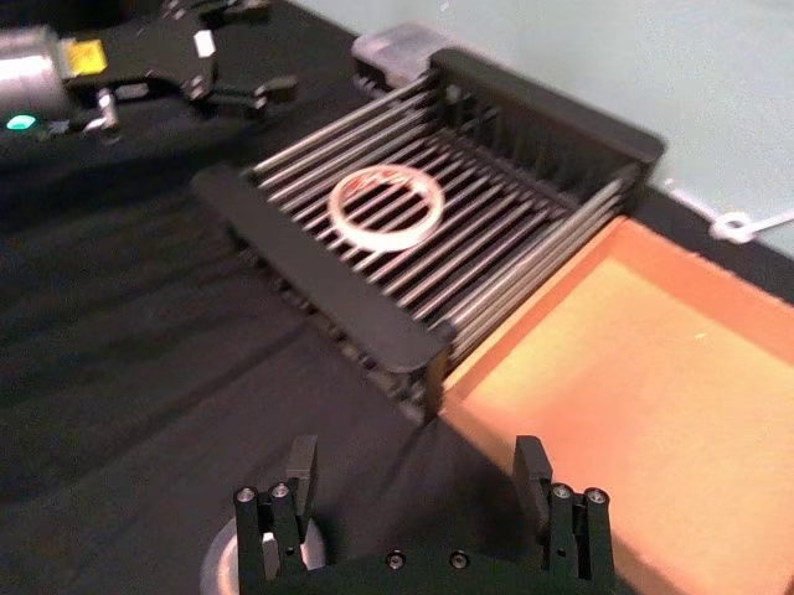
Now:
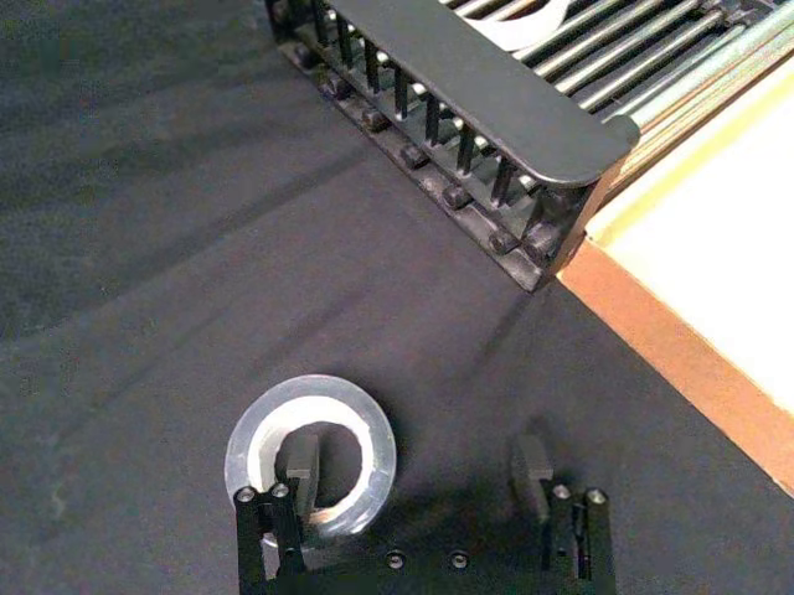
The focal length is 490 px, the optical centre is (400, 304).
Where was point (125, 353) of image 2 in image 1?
[128, 500]
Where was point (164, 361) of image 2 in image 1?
[158, 503]
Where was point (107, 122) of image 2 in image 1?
[110, 319]
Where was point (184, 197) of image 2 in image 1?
[170, 374]
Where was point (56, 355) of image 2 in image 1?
[74, 506]
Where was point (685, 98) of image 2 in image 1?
[492, 300]
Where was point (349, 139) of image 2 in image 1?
[291, 320]
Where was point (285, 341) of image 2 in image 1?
[248, 479]
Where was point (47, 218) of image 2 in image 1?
[66, 399]
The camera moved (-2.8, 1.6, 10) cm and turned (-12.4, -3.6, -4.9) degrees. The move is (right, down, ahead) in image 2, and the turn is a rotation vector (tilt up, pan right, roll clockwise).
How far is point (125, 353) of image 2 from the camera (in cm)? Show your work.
In image 1: (128, 500)
Lens distortion: small
Corrected for the turn = (128, 500) rotated by (12.4, 3.6, 4.9) degrees = (170, 361)
Parallax in x = 170 − 125 = 45 px
Pixels from centre = 170 − 400 = -230 px
Depth = (focal length × move right − pixels from centre × move ahead) ÷ parallax = (490 × (-2.8) − (-230) × 10) ÷ 45 = (-1372 − (-2300)) ÷ 45 = 928 ÷ 45 = 20.6 cm
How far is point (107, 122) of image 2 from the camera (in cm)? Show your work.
In image 1: (110, 319)
Lens distortion: small
Corrected for the turn = (110, 319) rotated by (12.4, 3.6, 4.9) degrees = (149, 190)
Parallax in y = 190 − 122 = 68 px
Pixels from centre = 190 − 304 = -114 px
Depth = (focal length × move down − pixels from centre × move ahead) ÷ parallax = (490 × 1.6 − (-114) × 10) ÷ 68 = (784 − (-1140)) ÷ 68 = 1924 ÷ 68 = 28.3 cm
